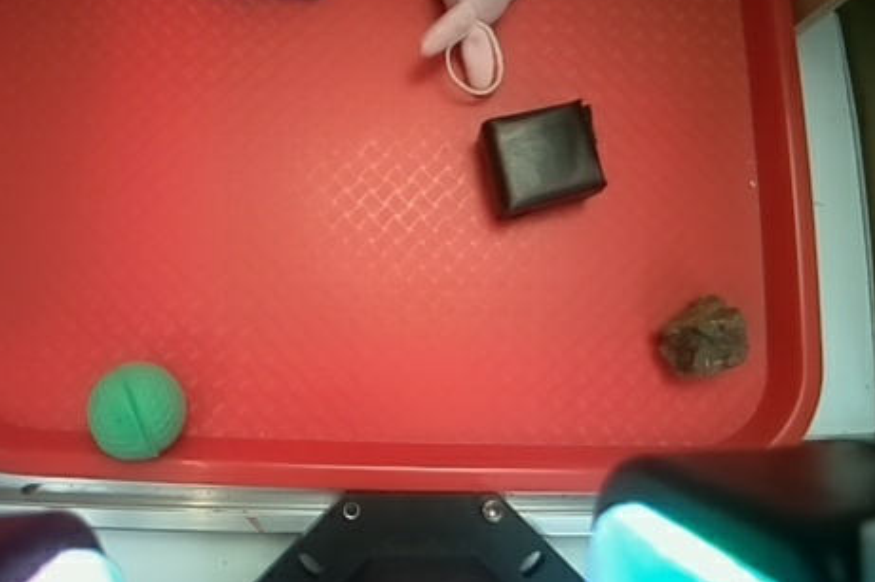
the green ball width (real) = 39 mm
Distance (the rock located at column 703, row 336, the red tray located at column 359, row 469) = 160 mm
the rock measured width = 38 mm
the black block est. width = 49 mm
